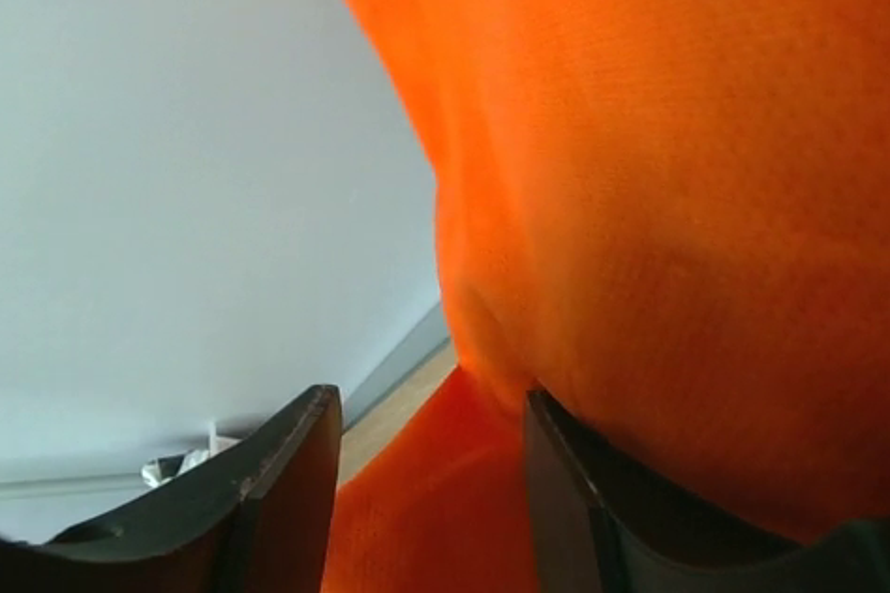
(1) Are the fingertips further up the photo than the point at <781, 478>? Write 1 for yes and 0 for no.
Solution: 1
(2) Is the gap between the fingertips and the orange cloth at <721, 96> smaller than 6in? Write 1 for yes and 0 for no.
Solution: 1
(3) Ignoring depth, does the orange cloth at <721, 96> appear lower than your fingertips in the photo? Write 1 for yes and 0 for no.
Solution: 0
